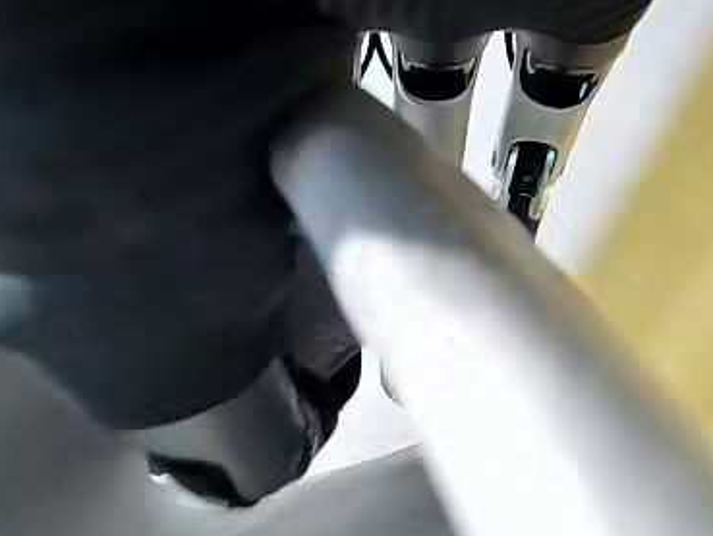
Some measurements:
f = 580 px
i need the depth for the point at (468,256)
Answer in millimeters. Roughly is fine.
49

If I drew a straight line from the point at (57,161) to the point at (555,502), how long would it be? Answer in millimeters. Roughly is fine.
47

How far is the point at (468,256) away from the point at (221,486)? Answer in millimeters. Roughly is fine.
47

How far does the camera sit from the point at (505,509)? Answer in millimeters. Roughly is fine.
41

